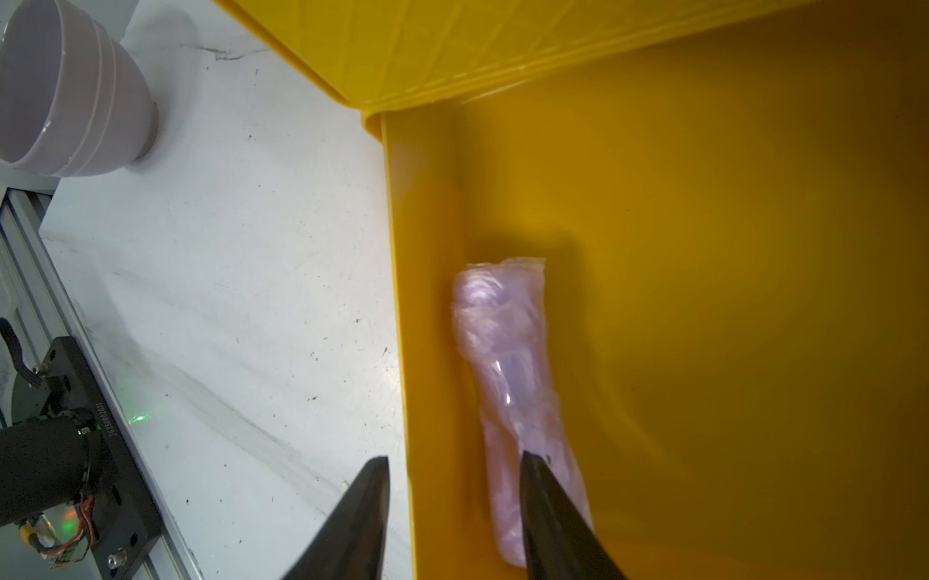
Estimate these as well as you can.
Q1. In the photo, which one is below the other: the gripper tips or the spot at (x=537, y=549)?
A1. the spot at (x=537, y=549)

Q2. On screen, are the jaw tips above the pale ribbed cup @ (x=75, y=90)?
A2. no

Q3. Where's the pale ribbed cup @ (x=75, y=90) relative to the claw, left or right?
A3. left

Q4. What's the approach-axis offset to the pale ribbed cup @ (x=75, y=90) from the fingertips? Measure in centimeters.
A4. about 18.2 centimetres

